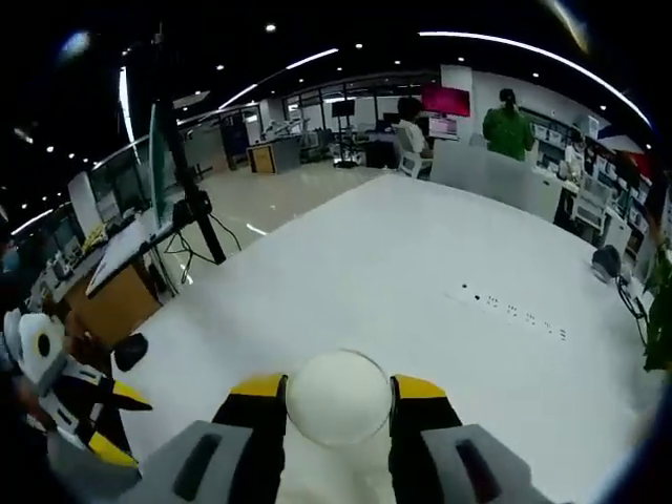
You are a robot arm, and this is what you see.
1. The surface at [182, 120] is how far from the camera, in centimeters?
371.6 cm.
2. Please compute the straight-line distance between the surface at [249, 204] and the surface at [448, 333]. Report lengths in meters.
3.309 m.
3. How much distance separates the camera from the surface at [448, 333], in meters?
0.287 m.
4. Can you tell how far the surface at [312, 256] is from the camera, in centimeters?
47.3 cm.
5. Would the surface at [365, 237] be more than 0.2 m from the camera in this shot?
Yes.
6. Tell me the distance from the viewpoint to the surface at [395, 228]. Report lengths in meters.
0.535 m.
